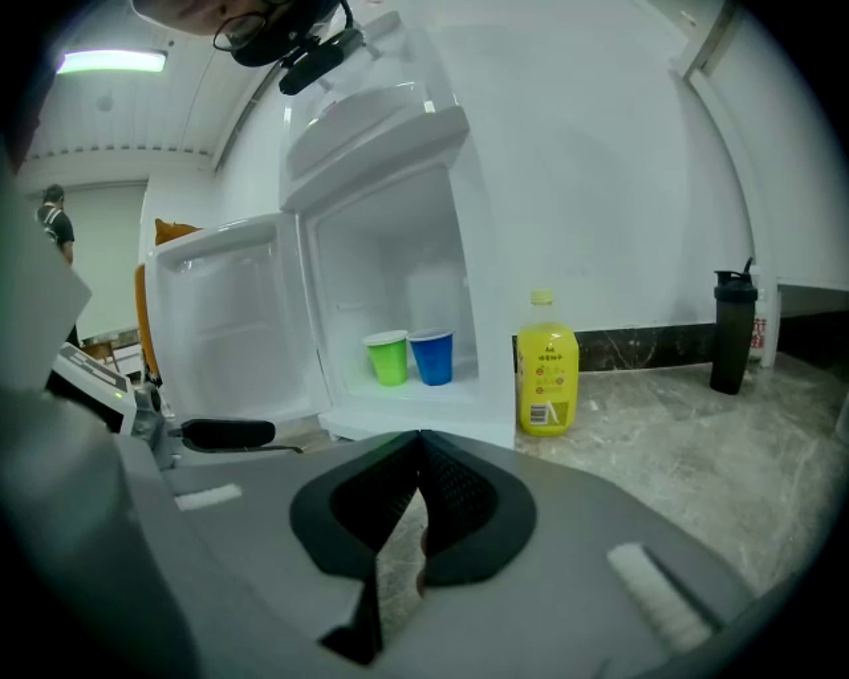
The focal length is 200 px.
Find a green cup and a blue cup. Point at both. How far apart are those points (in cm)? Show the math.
Green cup: at (388, 358), depth ≈ 29.2 cm
Blue cup: at (433, 356), depth ≈ 27.0 cm
Gap across the image ≈ 6.5 cm
Depth gap = 29.2 - 27.0 = 2.2 cm
Total distance = √(gap across the image² + depth gap²) = √(6.5² + 2.2²) = 6.9 cm
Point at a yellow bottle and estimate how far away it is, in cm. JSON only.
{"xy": [547, 381], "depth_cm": 20.9}
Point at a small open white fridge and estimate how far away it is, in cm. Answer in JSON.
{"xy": [385, 173], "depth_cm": 20.5}
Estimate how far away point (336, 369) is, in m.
0.301
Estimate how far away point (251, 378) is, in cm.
28.0
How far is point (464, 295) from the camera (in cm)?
34.5
